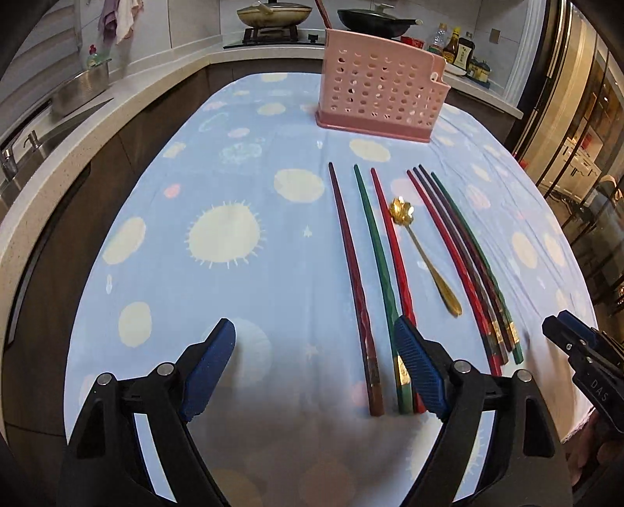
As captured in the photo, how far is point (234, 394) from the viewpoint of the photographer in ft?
0.396

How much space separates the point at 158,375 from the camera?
6.5 cm

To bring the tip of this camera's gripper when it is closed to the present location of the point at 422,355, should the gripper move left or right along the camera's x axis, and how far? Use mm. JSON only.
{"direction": "right", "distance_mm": 45}

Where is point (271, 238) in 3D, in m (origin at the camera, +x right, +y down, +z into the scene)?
(-0.033, -0.012, 0.188)

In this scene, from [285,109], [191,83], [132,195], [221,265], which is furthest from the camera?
[191,83]

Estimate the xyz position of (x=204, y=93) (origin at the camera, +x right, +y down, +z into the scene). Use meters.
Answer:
(-0.368, -0.545, 0.629)

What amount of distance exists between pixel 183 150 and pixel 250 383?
0.910ft

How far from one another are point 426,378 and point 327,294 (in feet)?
0.318

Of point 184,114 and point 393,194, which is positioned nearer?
point 393,194

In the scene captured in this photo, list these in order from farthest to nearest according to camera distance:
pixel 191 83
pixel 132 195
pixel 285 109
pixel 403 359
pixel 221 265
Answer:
pixel 191 83 > pixel 285 109 > pixel 132 195 > pixel 221 265 > pixel 403 359

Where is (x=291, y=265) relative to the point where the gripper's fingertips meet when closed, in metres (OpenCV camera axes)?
(-0.015, -0.026, 0.045)

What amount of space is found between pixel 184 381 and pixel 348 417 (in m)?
0.099

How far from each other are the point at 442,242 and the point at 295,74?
0.486 m

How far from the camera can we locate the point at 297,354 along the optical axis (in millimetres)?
140

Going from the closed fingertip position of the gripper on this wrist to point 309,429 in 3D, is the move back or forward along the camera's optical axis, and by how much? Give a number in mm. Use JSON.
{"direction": "back", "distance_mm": 18}

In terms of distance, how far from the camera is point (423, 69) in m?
0.219

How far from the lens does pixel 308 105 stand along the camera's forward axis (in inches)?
13.86

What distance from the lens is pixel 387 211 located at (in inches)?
8.34

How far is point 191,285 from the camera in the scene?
0.519 feet

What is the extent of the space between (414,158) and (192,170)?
0.276 meters

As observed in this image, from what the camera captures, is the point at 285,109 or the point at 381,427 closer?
the point at 381,427

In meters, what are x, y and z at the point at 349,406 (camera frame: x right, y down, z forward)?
(0.022, 0.092, 0.122)

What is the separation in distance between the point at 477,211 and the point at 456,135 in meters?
0.238

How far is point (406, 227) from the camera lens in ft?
0.682

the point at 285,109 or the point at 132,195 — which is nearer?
the point at 132,195

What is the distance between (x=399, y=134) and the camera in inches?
12.19

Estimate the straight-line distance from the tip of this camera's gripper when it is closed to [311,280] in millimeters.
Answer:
42
